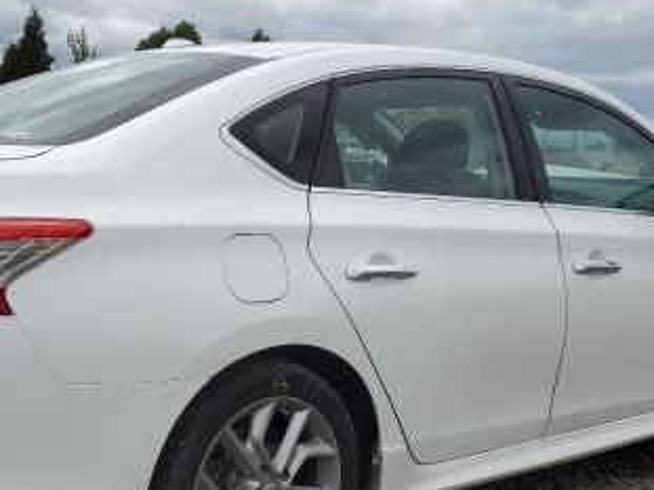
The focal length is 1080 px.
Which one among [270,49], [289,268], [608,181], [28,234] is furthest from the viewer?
[608,181]

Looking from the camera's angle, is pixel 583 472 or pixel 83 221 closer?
pixel 83 221

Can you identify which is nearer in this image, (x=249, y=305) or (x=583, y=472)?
(x=249, y=305)

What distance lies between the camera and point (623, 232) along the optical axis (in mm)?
3831

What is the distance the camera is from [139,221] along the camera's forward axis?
2.53 m

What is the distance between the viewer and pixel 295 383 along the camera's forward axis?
2.78 meters

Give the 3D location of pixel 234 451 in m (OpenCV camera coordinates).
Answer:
(-0.24, 0.53, 2.71)

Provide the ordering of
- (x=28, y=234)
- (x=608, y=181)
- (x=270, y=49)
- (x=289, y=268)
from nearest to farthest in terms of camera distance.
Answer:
(x=28, y=234), (x=289, y=268), (x=270, y=49), (x=608, y=181)

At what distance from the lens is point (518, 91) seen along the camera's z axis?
3.72m

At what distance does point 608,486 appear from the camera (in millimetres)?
4115

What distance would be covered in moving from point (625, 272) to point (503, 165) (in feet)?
2.00

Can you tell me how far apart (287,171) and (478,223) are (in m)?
0.71

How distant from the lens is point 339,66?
10.6 feet

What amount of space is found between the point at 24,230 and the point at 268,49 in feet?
4.01

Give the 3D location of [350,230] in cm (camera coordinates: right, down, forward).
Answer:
(6, -4, 295)

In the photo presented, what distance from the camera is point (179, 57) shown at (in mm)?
3425

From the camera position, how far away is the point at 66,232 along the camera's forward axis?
2402 millimetres

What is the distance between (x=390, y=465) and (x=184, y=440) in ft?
2.40

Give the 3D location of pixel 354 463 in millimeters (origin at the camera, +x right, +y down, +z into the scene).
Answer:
(75, 604, 2956)

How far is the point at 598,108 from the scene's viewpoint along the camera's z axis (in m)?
4.06

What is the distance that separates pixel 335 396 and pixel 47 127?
41.8 inches

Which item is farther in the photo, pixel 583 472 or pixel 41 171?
pixel 583 472

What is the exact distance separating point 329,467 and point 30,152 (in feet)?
3.75
